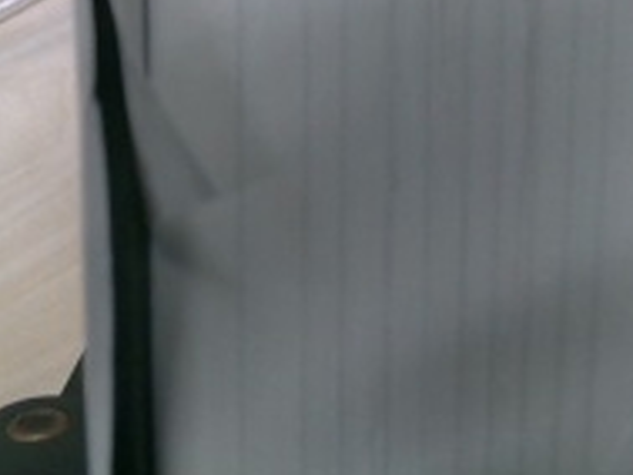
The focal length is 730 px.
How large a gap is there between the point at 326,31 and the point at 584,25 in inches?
0.77

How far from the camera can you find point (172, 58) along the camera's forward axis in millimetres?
54

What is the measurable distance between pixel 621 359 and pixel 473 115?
0.93 inches

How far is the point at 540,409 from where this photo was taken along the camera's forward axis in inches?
2.39

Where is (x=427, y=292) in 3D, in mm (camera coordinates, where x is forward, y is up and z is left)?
(58, -4, -9)

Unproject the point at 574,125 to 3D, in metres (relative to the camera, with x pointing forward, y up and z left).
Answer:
(0.057, 0.009, -0.020)

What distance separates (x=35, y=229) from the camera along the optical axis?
269 mm

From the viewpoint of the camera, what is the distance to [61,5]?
25.7 cm

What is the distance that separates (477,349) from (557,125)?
1.9 cm

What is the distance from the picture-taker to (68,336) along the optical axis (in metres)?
0.278

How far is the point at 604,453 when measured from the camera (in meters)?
0.062

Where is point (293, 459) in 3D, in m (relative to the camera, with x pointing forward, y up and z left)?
(0.060, -0.018, 0.002)

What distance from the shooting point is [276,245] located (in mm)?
57

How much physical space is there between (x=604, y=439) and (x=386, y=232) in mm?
26

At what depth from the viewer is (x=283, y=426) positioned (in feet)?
0.194

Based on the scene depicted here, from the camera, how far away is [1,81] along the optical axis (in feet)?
0.848

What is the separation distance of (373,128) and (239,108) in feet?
0.034
